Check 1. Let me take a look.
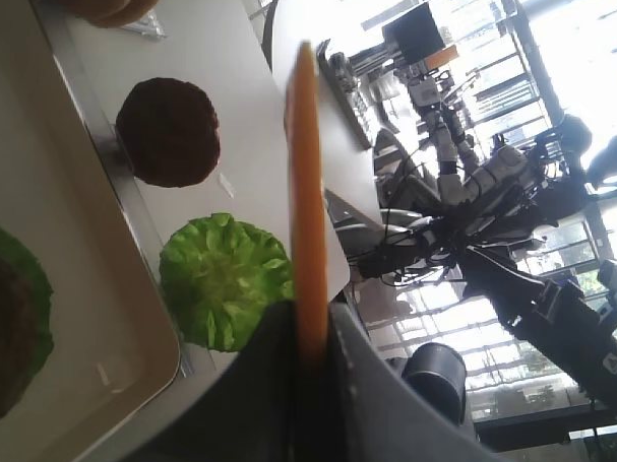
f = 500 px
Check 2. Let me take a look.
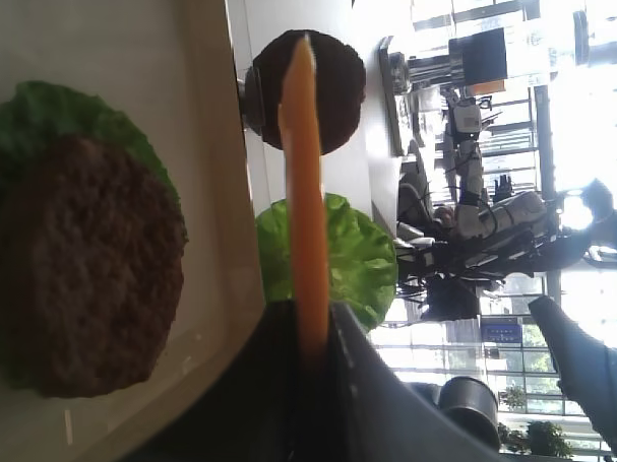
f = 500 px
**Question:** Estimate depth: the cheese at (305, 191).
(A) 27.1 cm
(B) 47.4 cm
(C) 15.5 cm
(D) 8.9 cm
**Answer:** (D)

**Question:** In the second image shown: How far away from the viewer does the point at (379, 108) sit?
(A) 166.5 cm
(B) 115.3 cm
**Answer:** (B)

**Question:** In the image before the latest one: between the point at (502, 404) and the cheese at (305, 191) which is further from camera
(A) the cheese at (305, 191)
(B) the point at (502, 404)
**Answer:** (B)

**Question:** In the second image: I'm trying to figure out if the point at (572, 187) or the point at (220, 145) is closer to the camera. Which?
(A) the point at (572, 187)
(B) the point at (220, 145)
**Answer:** (B)

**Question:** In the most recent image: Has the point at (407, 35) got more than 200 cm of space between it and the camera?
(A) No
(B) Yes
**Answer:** (A)

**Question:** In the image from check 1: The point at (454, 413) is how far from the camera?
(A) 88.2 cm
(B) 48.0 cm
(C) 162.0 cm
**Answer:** (B)

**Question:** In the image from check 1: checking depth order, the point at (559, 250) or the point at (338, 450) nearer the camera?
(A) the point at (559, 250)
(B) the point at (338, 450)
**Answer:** (B)

